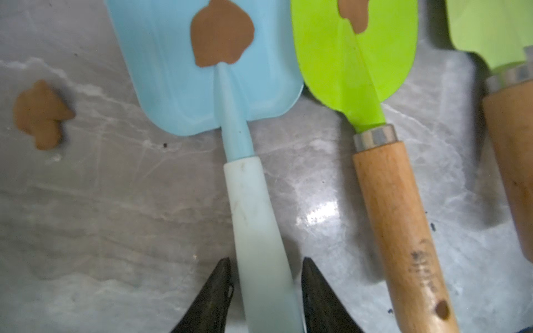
How far must the end effector travel sideways and vertically to aim directly at the pointed green trowel at 354,67? Measure in mm. Don't use digits. right forty-two millimetres; up eighty-seven millimetres
Project the fingertip-to-pointed green trowel at 354,67 vector onto the approach axis: how long is it? Measure in mm. Don't use digits. thirty-seven millimetres
